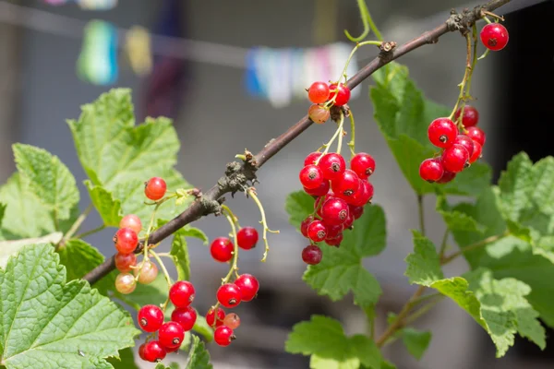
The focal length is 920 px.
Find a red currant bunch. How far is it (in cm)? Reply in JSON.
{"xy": [333, 197], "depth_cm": 32.2}
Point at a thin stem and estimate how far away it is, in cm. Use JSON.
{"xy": [262, 222], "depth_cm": 32.0}
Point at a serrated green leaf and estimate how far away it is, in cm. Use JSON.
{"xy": [413, 129], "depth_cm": 43.6}
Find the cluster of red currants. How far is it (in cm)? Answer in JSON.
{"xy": [232, 289], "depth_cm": 32.2}
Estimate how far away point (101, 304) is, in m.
0.329
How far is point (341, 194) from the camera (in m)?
0.320
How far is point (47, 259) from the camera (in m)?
0.319
